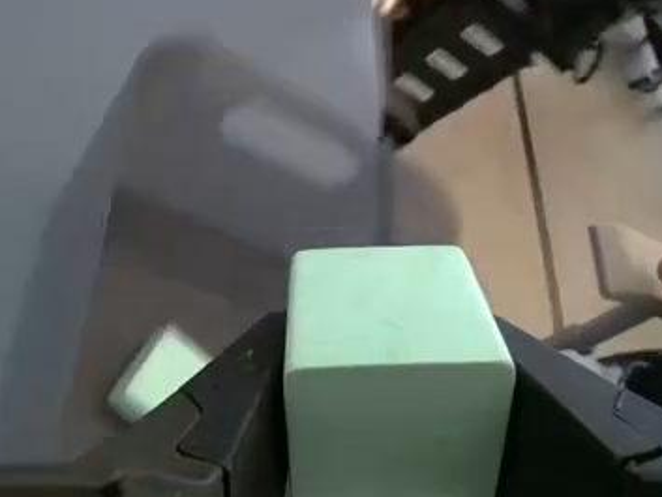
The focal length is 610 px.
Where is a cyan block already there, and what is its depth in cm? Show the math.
Pixel: (160, 370)
Opposite edges: (115, 414), (191, 338)
Size in pixels = √((191 − 115)² + (414 − 338)²) = 107 px
Real size ≈ 3.5 cm
Distance = focal length × real size / size in pixels = 610 × 3.5 / 107 = 20.0 cm
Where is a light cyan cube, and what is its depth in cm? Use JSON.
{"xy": [391, 374], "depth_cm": 7.9}
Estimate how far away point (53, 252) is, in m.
0.213
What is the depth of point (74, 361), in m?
0.203
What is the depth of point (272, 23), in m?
0.338
